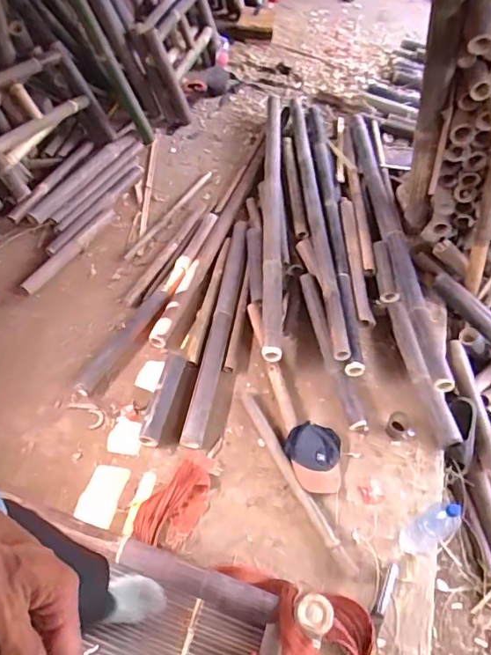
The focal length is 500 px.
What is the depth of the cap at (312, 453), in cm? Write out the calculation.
Edge pixels: (311, 422), (311, 494)
Physical span ≈ 23.6 cm
Apparent span = 494 - 422 = 72 px
Distance from the camera = focal length · physical span / apparent span = 500 · 23.6 / 72 = 163.9 cm
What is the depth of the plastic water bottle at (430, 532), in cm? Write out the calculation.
Edge pixels: (403, 552), (460, 505)
Physical span ≈ 21.1 cm
Apparent span = √((460 - 403)² + (552 - 505)²) = 74 px
Distance from the camera = focal length · physical span / apparent span = 500 · 21.1 / 74 = 142.6 cm
